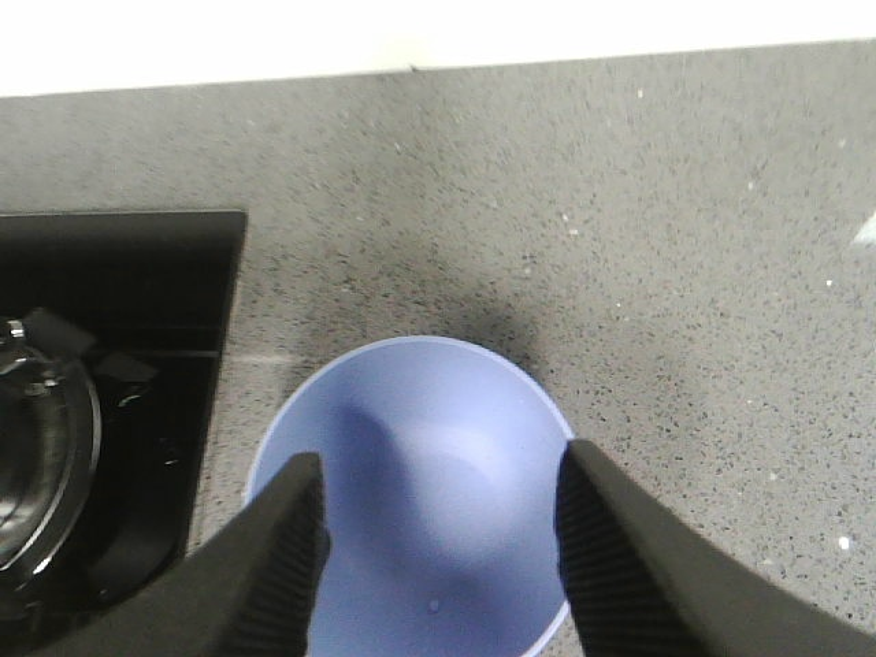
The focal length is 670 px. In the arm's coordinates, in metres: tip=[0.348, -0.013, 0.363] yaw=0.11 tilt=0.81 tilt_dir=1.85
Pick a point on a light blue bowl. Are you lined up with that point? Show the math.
Light blue bowl: pixel (440, 444)
Where the gripper would land if it went straight down: (528, 573)
Error right in the image: about -0.042 m
Error up in the image: about 0.067 m
Image right, in the arm's axes = (cos(yaw), sin(yaw)) = (cos(0.11), sin(0.11)) = (0.994, 0.110)
Image up, in the arm's axes = (-sin(yaw), cos(yaw)) = (-0.110, 0.994)
Move = error right * image right + error up * image up = -0.042 * (0.994, 0.110) + 0.067 * (-0.110, 0.994) = (-0.049, 0.062) m
Goal = tip + move = (0.348, -0.013) + (-0.049, 0.062) = (0.299, 0.049) m
Length of the move = sqrt((-0.049)^2 + 0.062^2) = 0.079 m
Lined up (within 0.02 m)? 0.079 >= 0.02, so no
